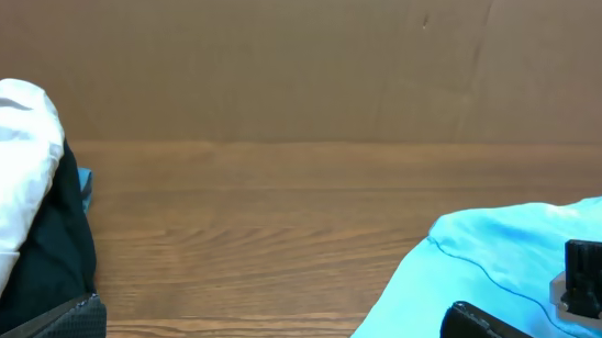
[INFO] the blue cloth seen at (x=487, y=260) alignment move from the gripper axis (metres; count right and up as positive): [0.210, -0.148]
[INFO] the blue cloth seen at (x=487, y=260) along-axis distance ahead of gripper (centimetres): 21.6
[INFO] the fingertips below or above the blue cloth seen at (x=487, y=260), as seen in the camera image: below
